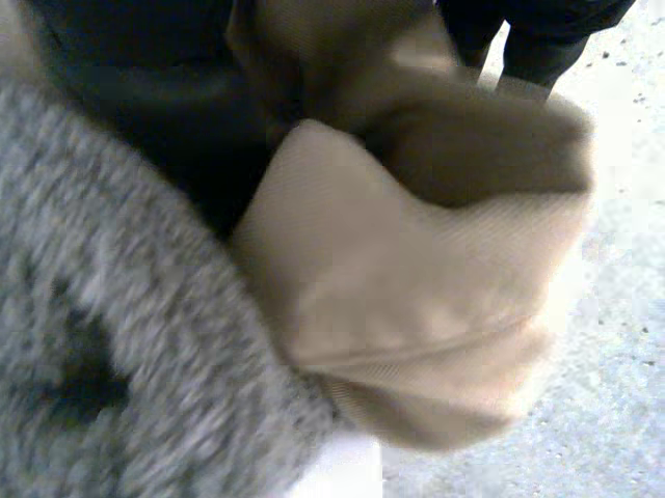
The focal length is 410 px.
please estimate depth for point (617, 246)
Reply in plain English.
Around 46.8 centimeters.
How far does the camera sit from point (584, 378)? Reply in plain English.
Maybe 48.1 centimeters.
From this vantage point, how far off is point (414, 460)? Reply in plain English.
51.2 centimeters from the camera.
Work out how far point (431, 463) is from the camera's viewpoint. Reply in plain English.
Somewhere near 50.8 centimeters.
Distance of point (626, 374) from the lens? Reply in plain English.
Estimated at 47.6 centimeters.
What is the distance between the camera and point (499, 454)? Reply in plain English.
49.8 centimeters or so.
